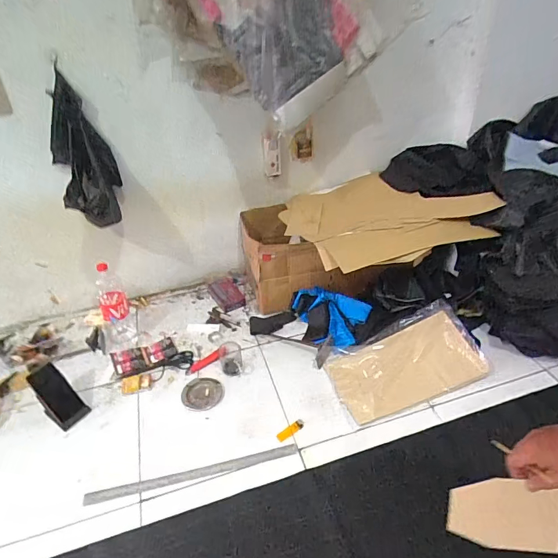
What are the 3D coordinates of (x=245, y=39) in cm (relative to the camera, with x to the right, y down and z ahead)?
(-8.1, -58.1, 95.2)

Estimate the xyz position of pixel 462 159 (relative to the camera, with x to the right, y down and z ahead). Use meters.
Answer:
(0.728, -0.473, 1.554)

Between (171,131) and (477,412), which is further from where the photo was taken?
(171,131)

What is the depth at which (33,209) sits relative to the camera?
3.999 feet

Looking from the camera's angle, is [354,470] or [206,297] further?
[206,297]

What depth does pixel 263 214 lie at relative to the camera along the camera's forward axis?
1.472 meters

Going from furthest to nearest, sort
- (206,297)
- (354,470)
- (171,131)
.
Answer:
1. (206,297)
2. (171,131)
3. (354,470)

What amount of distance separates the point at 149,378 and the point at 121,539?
44.1 centimetres

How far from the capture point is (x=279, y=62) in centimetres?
90.8

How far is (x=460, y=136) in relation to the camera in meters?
1.577

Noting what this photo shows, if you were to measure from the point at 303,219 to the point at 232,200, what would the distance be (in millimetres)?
346

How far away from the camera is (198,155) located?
4.540 feet

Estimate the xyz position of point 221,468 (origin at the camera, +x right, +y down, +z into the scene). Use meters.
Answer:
(-0.145, 0.477, 0.986)

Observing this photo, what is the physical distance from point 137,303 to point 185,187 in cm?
48.7

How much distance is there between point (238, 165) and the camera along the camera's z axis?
1423 mm

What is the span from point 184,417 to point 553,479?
2.857 feet

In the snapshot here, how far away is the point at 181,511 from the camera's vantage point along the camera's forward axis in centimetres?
91.8

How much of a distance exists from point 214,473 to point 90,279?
851 mm

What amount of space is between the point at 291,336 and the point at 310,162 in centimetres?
67.1

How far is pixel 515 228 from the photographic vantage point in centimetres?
132.8

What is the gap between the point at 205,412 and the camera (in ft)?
3.672

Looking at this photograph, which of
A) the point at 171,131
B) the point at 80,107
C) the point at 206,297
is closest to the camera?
the point at 80,107
